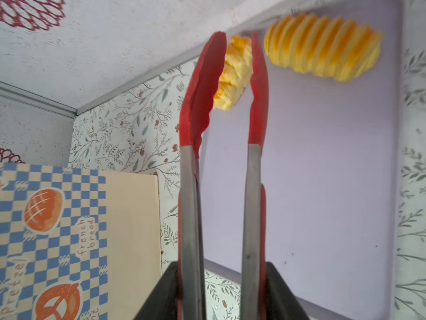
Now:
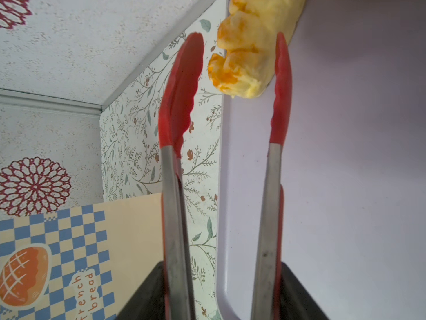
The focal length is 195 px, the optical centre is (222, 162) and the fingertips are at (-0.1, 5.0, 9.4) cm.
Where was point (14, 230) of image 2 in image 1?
[41, 174]
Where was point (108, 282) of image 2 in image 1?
[103, 230]
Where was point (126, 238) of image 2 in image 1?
[119, 201]
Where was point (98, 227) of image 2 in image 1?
[100, 188]
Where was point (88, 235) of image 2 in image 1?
[93, 192]
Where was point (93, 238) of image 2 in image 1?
[96, 195]
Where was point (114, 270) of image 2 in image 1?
[109, 222]
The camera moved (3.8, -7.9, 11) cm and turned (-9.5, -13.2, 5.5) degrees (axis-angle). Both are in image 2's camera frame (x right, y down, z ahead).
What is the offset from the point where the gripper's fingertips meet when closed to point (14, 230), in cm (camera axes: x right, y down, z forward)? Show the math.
Match in image 1: (41, 174)
Lens distortion: small
With the camera's turn undone = (41, 174) rotated by (9.5, 13.2, -5.5) degrees = (111, 155)
Shift in x = 111 - 14 = 97 px
Pixels from centre = 111 - 222 = -111 px
Depth = (focal length * move right - pixels from centre * move ahead) / shift = (195 * 3.8 - (-111) * 11) / 97 = (741 - (-1221)) / 97 = 1962 / 97 = 20.2 cm
Right of the camera ≈ -21.6 cm
Down from the camera ≈ 6.7 cm
From the fingertips = (right, down, depth) - fingertips = (-21.6, 6.7, 20.2) - (-0.1, 5.0, 9.4) = (-21.5, 1.7, 10.8) cm
Between the fingers? no
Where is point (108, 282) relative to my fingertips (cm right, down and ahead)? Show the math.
Match in image 1: (103, 230)
Lens distortion: small
With the camera's turn undone = (103, 230) rotated by (9.5, 13.2, -5.5) degrees = (166, 198)
Shift in y = 198 - 282 = -84 px
Pixels from centre = 198 - 162 = 36 px
Depth = (focal length * move down - pixels from centre * move ahead) / shift = (195 * (-7.9) - 36 * 11) / (-84) = (-1540.5 - 396) / (-84) = -1936.5 / (-84) = 23.1 cm
Right of the camera ≈ -13.6 cm
Down from the camera ≈ 13.4 cm
From the fingertips = (right, down, depth) - fingertips = (-13.6, 13.4, 23.1) - (-0.1, 5.0, 9.4) = (-13.5, 8.4, 13.7) cm
Between the fingers? no
